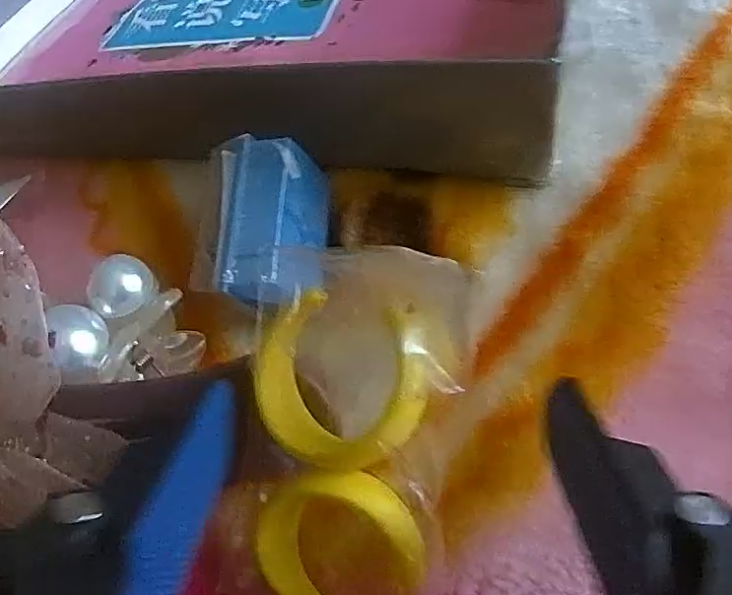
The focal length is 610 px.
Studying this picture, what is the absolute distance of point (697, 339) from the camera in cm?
13.6

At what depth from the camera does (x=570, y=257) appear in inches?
6.20

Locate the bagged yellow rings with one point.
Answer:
[341,458]

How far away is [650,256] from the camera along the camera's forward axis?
15.1 cm

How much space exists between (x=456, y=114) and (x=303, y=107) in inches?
1.71

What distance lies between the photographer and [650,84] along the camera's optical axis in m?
0.186

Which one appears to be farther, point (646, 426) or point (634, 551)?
point (646, 426)

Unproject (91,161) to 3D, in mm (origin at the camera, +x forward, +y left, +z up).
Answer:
(213, 107, 51)

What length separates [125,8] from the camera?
28.9 cm

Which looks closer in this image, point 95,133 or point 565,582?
point 565,582

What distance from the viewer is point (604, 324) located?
0.475 ft

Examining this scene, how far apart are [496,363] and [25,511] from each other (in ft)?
0.383

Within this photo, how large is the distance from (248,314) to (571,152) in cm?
10.9

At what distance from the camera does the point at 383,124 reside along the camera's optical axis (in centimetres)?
16.5

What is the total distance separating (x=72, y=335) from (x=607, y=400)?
0.132 m

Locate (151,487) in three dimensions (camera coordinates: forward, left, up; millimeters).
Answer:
(80, 30, -27)

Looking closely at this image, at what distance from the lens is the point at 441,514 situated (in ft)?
0.427

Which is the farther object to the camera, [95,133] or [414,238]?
[95,133]
